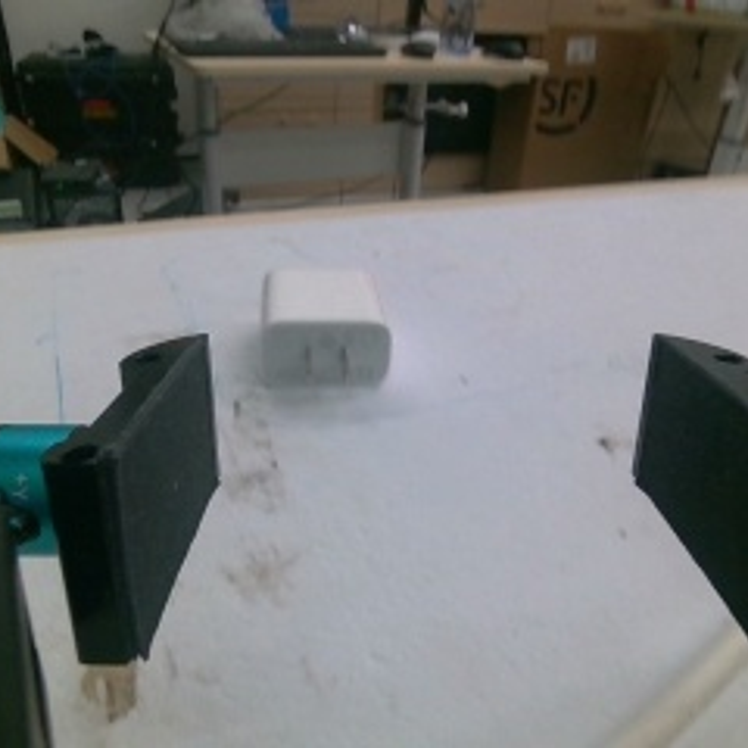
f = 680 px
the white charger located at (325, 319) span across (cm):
4.3
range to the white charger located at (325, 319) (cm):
23.7
